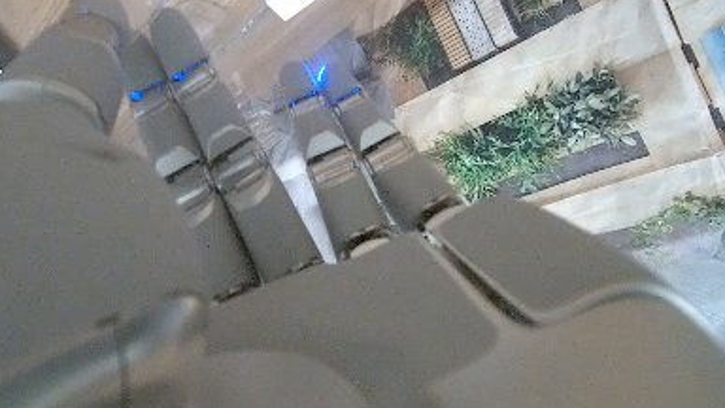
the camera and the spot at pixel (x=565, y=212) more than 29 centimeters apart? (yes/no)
yes
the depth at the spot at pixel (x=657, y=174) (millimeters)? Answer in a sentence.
In camera coordinates, the spot at pixel (x=657, y=174) has a depth of 598 millimeters.
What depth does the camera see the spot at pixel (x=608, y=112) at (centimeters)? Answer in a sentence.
The spot at pixel (x=608, y=112) sits 59.8 centimeters from the camera.
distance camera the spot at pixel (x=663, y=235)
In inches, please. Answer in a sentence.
The depth of the spot at pixel (x=663, y=235) is 24.1 inches.
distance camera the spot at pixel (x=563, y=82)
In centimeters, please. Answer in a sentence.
The z-distance from the camera to the spot at pixel (x=563, y=82) is 60.4 centimeters.
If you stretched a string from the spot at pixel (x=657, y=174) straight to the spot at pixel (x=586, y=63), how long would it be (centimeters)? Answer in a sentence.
The direct distance between the spot at pixel (x=657, y=174) and the spot at pixel (x=586, y=63) works out to 15.3 centimeters.
